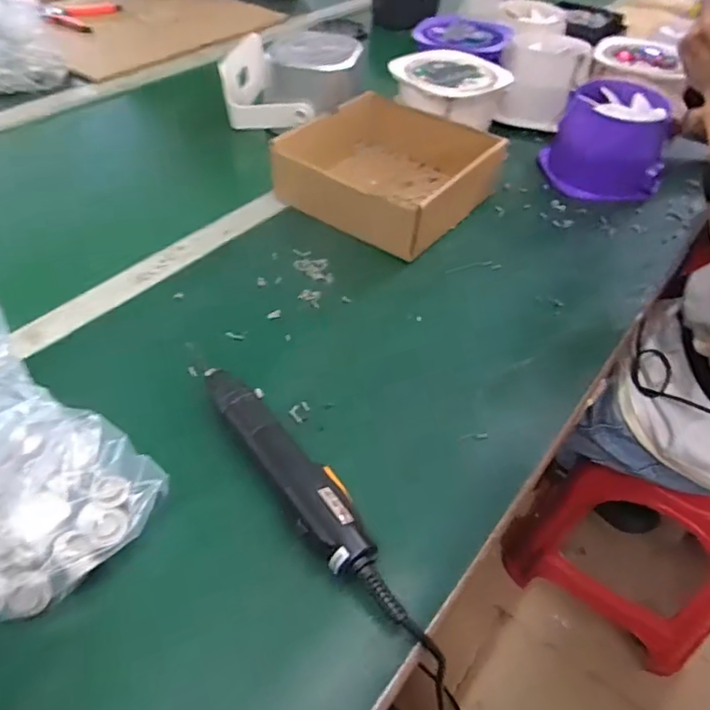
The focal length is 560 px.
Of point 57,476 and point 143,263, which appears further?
point 143,263

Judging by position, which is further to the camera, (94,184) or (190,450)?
(94,184)

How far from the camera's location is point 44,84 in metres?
0.870

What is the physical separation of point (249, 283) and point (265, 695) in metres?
0.362

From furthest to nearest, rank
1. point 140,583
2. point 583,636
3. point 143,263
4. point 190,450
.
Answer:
point 583,636, point 143,263, point 190,450, point 140,583

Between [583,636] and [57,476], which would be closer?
[57,476]

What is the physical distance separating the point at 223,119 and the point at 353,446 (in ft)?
1.976

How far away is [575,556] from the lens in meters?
1.158

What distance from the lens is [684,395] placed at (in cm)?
69.3

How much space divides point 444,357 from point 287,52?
1.759 feet

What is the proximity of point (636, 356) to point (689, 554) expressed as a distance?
54.7 centimetres

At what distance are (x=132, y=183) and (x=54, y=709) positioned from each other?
2.164 feet

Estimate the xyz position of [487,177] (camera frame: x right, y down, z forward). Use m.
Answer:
(0.156, -0.209, 0.662)

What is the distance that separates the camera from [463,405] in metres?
0.482

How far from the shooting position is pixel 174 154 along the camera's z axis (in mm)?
809

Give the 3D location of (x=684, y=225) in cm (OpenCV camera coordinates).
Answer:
(38.5, -15.1, 65.6)

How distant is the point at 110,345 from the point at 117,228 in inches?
13.73

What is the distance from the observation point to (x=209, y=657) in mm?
347

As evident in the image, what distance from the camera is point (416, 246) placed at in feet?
1.914

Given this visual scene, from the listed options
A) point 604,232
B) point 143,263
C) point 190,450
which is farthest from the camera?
point 604,232

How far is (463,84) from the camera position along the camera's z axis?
27.25 inches

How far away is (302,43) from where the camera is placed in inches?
31.29

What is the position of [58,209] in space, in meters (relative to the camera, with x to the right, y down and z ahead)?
(-0.393, -0.193, 0.746)
